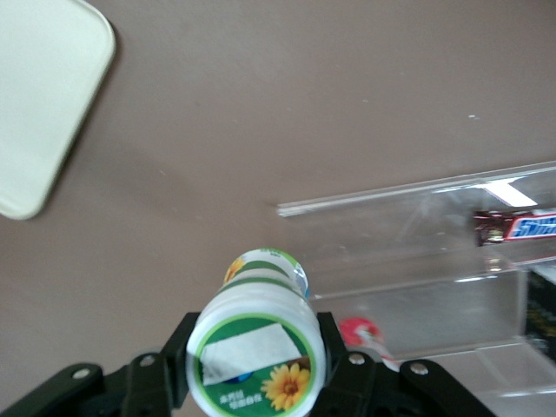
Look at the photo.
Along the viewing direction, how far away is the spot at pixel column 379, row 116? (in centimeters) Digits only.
38.2
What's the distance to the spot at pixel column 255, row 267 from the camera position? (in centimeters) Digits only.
17.3
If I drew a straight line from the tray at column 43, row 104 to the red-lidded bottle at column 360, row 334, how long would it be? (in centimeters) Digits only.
43.2
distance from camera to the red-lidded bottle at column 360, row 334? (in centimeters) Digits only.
31.3
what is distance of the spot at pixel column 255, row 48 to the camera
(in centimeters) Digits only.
37.1
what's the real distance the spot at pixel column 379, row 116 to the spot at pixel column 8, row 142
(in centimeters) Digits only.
44.0
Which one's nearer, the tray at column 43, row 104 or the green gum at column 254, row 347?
green gum
